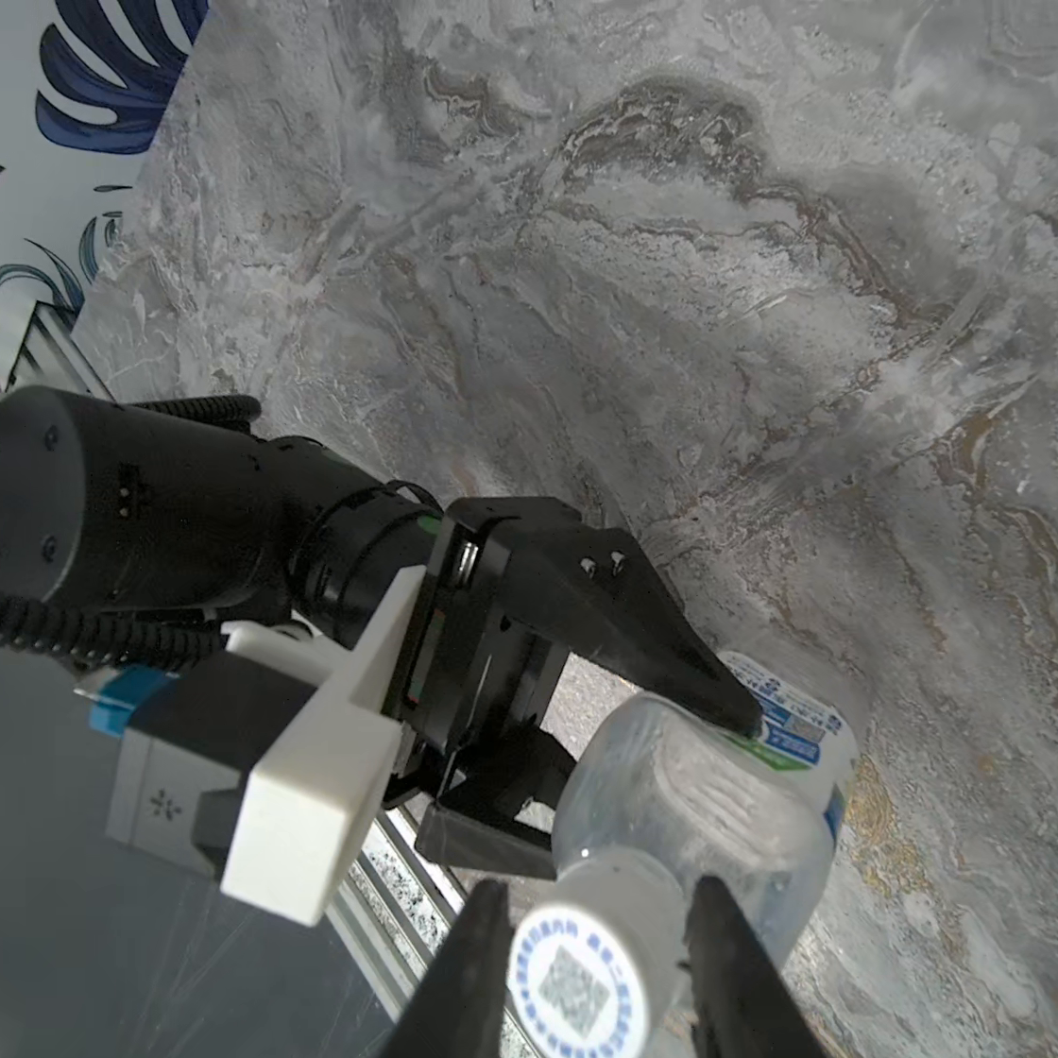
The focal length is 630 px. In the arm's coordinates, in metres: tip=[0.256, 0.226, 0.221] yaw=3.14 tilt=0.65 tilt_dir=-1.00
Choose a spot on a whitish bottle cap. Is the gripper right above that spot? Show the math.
Whitish bottle cap: pixel (595, 950)
Spot straight below the gripper: (651, 864)
Error right in the image ≈ -0.006 m
Error up in the image ≈ -0.010 m
Image right, in the arm's axes = (cos(yaw), sin(yaw)) = (cos(3.14), sin(3.14)) = (-1.000, 0.002)
Image up, in the arm's axes = (-sin(yaw), cos(yaw)) = (-0.002, -1.000)
Move = error right × image right + error up × image up = -0.006 × (-1.000, 0.002) + (-0.010) × (-0.002, -1.000) = (0.006, 0.010) m
Target = tip + move = (0.256, 0.226) + (0.006, 0.010) = (0.262, 0.236) m
Length of the move = √(0.006² + 0.010²) = 0.012 m
Lined up (within 0.02 m)? 0.012 < 0.02, so yes
